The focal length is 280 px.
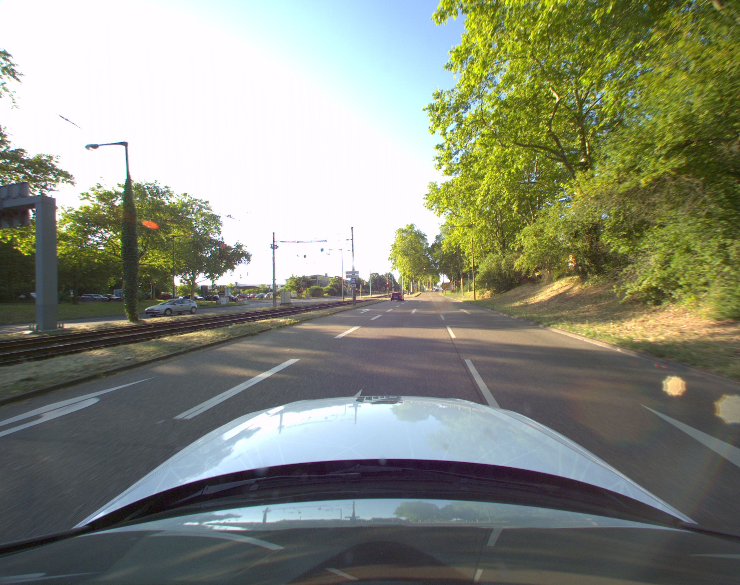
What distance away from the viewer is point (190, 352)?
280 inches

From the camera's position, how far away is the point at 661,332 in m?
7.67

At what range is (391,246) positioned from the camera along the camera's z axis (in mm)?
77974

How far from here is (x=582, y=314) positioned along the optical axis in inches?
479

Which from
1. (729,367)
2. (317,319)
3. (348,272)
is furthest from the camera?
(348,272)

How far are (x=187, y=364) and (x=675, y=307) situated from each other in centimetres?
1443

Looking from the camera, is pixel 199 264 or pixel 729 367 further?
pixel 199 264

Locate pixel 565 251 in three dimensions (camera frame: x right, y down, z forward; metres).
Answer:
(11.24, -2.30, 16.30)

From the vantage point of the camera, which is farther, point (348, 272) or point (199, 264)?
point (199, 264)

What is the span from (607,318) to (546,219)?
9.47 meters

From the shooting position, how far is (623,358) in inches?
235

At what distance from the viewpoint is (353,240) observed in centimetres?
2868

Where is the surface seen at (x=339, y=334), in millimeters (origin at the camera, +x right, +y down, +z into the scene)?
(-1286, 1535, 9963)

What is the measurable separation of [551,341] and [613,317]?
15.0 feet

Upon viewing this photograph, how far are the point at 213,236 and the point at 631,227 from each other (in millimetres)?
64358

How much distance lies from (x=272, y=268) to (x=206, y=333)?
21.9 m

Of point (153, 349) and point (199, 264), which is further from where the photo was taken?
point (199, 264)

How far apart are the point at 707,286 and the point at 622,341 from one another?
10.5ft

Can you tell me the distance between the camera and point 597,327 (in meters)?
9.20

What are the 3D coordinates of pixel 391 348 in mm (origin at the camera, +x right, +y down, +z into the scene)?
(430, 1501, 7258)

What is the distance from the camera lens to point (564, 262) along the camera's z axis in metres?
17.7

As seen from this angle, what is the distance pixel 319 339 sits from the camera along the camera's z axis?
882 cm

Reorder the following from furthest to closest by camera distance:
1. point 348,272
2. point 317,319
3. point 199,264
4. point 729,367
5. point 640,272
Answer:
point 199,264, point 348,272, point 317,319, point 640,272, point 729,367
